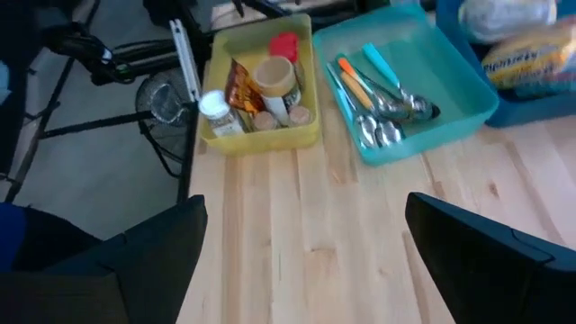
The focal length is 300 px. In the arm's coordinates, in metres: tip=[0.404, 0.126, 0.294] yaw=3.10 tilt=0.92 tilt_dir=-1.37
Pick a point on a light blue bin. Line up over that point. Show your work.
Light blue bin: at (423, 135)
Spot straight below the gripper: (365, 293)
Error right in the image ≈ 0.099 m
Error up in the image ≈ 0.180 m
Image right, in the arm's axes = (cos(yaw), sin(yaw)) = (cos(3.10), sin(3.10)) = (-0.999, 0.042)
Image up, in the arm's axes = (-sin(yaw), cos(yaw)) = (-0.042, -0.999)
Move = error right * image right + error up * image up = 0.099 * (-0.999, 0.042) + 0.180 * (-0.042, -0.999) = (-0.106, -0.176) m
Target = tip + move = (0.404, 0.126) + (-0.106, -0.176) = (0.298, -0.050) m
Length of the move = sqrt((-0.106)^2 + (-0.176)^2) = 0.205 m
Lined up to begin with (within 0.02 m)? 0.205 >= 0.02, so no
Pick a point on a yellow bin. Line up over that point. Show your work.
Yellow bin: at (262, 138)
Spot straight below the gripper: (365, 293)
Error right in the image ≈ -0.123 m
Error up in the image ≈ 0.214 m
Image right, in the arm's axes = (cos(yaw), sin(yaw)) = (cos(3.10), sin(3.10)) = (-0.999, 0.042)
Image up, in the arm's axes = (-sin(yaw), cos(yaw)) = (-0.042, -0.999)
Move = error right * image right + error up * image up = -0.123 * (-0.999, 0.042) + 0.214 * (-0.042, -0.999) = (0.114, -0.219) m
Target = tip + move = (0.404, 0.126) + (0.114, -0.219) = (0.518, -0.093) m
Length of the move = sqrt(0.114^2 + (-0.219)^2) = 0.247 m
Lined up to begin with (within 0.02 m)? 0.247 >= 0.02, so no
